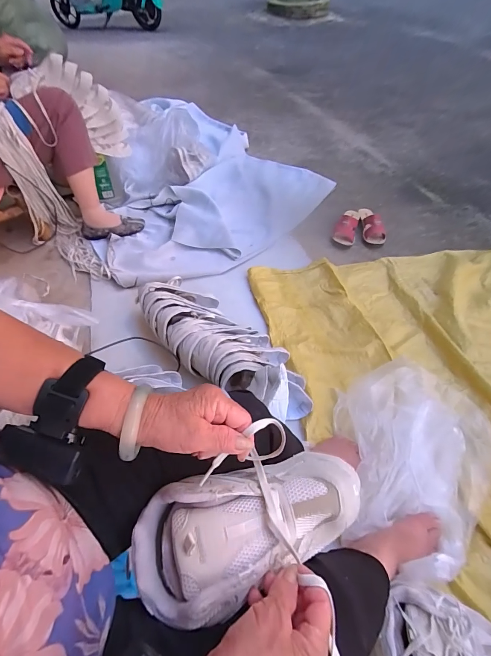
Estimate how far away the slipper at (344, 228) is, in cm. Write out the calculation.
Edges: (350, 210), (341, 245)
Real size across the line of sight: about 14.6 cm
Size in pixels = sqrt((350 - 341)^2 + (245 - 210)^2) = 36 px
Focal length: about 320 px
Distance from the camera = focal length * real size / size in pixels = 320 * 14.6 / 36 = 129.8 cm
